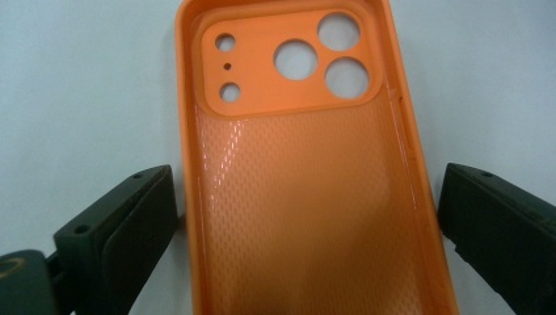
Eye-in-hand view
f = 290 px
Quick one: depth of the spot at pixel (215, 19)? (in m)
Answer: about 0.110 metres
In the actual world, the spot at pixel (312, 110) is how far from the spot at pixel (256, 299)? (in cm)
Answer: about 6.8 centimetres
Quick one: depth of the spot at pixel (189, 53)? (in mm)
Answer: about 106 millimetres
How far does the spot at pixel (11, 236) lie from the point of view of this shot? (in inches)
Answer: about 3.8 inches
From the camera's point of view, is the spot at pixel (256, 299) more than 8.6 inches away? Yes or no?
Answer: no
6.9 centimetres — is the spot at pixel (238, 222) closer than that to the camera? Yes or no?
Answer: no
